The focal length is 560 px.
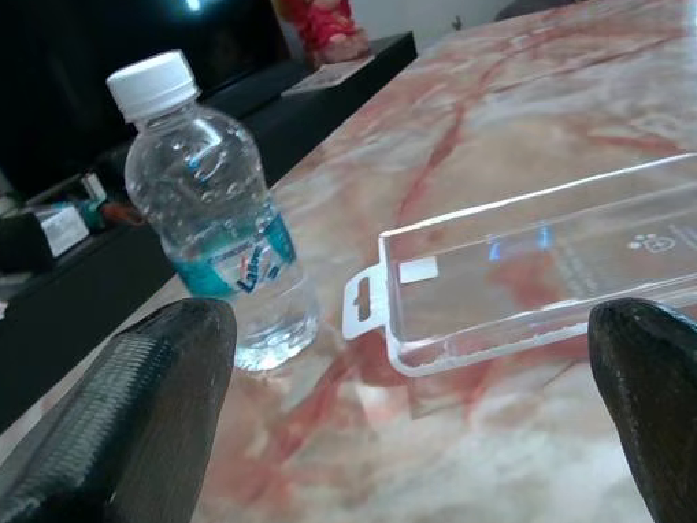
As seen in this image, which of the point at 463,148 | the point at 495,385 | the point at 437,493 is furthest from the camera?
the point at 463,148

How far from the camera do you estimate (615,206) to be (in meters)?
0.254

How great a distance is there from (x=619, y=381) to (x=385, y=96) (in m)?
0.536

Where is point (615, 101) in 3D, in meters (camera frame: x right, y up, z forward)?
(0.188, 0.112, 0.374)

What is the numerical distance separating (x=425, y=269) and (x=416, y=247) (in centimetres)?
2.1

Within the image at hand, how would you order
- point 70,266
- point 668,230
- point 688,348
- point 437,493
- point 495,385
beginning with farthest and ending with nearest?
point 70,266 > point 668,230 > point 495,385 > point 437,493 > point 688,348

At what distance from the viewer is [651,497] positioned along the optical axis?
0.259ft

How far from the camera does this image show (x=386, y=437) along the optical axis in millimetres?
188

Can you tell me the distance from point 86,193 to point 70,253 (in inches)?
8.56

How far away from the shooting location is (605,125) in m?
0.346

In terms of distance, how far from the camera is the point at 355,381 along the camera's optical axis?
0.217 meters

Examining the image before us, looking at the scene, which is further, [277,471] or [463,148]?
[463,148]

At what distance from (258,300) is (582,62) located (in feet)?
1.306

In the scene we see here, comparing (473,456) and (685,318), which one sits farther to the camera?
(473,456)

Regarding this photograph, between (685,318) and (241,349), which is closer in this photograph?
(685,318)

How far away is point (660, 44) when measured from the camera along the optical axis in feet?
1.478

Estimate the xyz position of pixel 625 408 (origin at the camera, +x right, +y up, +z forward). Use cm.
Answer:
(4.6, -2.4, 8.6)

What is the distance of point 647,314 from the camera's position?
8.3cm

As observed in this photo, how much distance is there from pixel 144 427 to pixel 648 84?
428 mm

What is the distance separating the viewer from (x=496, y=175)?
332 mm

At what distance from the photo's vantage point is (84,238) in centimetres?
92.5

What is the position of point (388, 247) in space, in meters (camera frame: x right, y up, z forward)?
(0.021, 0.007, 0.280)

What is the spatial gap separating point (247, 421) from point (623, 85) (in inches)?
14.20
